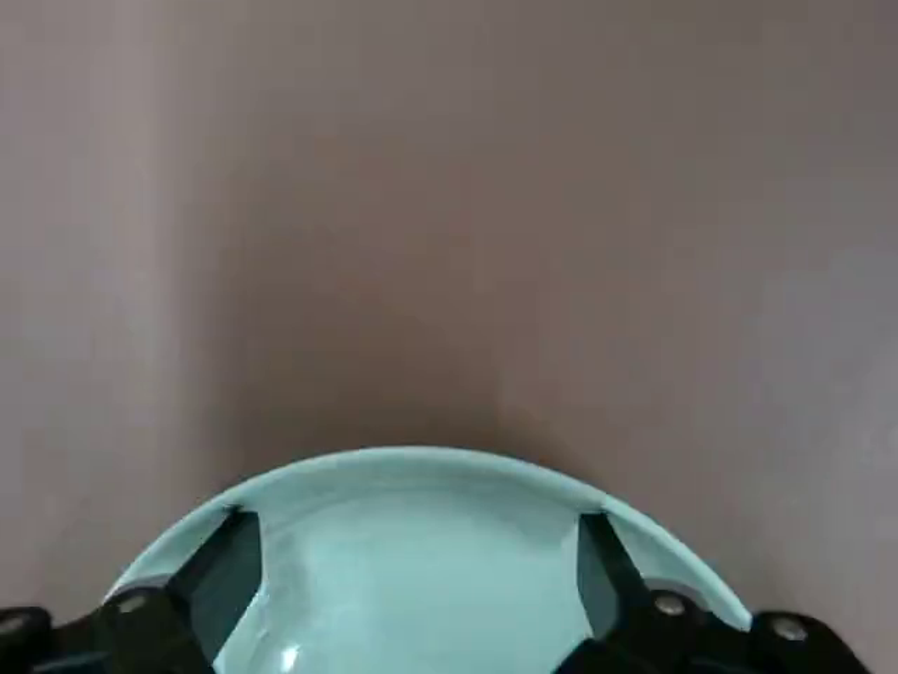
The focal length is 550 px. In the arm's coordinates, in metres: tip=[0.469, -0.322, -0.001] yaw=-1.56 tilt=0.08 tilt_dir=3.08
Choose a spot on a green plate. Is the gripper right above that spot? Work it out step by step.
Green plate: at (420, 589)
Going straight down, the gripper lands at: (422, 521)
Gap right in the picture ≈ -0.001 m
Gap up in the picture ≈ -0.021 m
Picture right, in the arm's axes = (cos(yaw), sin(yaw)) = (cos(-1.56), sin(-1.56)) = (0.011, -1.000)
Picture up, in the arm's axes = (-sin(yaw), cos(yaw)) = (1.000, 0.011)
Move = gap right * picture right + gap up * picture up = -0.001 * (0.011, -1.000) + (-0.021) * (1.000, 0.011) = (-0.021, 0.001) m
Goal = tip + move = (0.469, -0.322) + (-0.021, 0.001) = (0.448, -0.321) m
Length of the move = sqrt((-0.021)^2 + 0.001^2) = 0.021 m
Lined up (within 0.02 m)? 0.021 >= 0.02, so no
